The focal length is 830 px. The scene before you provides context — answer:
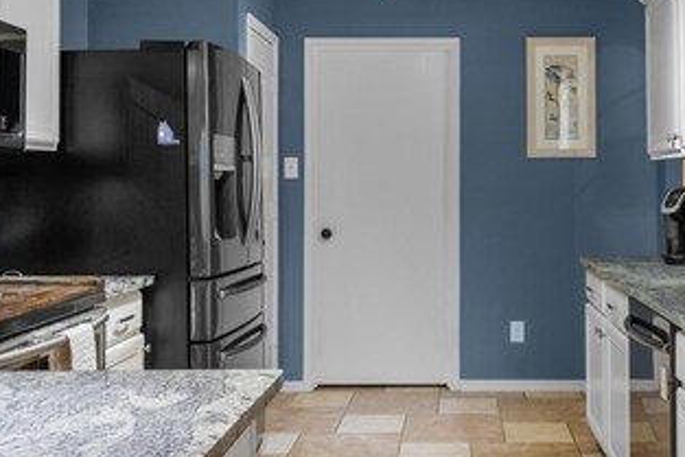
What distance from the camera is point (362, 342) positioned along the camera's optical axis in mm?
4968

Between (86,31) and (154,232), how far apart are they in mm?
1444

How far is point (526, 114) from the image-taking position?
475cm

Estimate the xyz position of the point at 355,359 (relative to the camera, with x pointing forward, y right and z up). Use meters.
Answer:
(4.98, 0.09, -0.78)

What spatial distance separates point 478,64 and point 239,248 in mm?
2058

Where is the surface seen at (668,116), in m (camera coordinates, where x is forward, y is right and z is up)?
(3.42, 1.41, 0.48)

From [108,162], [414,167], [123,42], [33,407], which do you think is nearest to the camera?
[33,407]

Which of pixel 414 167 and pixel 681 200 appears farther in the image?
pixel 414 167

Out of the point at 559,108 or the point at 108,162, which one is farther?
the point at 559,108

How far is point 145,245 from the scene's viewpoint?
3.20 metres

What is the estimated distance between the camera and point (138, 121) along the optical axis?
3218 mm

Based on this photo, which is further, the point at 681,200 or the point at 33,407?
the point at 681,200

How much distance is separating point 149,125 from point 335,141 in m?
1.85

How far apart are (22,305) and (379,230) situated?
2.79 metres

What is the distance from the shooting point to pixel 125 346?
3.01m

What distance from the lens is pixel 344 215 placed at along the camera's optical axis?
4.94 m

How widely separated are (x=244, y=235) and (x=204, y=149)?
1.52 ft

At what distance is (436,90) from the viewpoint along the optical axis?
4.84m

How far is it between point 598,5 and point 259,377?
3.93 m

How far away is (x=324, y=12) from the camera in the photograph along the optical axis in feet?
16.0

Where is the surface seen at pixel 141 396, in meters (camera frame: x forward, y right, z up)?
(1.33, -0.30, -0.26)

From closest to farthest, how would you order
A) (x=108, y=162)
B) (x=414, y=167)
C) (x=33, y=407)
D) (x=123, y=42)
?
(x=33, y=407)
(x=108, y=162)
(x=123, y=42)
(x=414, y=167)

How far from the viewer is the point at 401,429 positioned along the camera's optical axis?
13.5ft
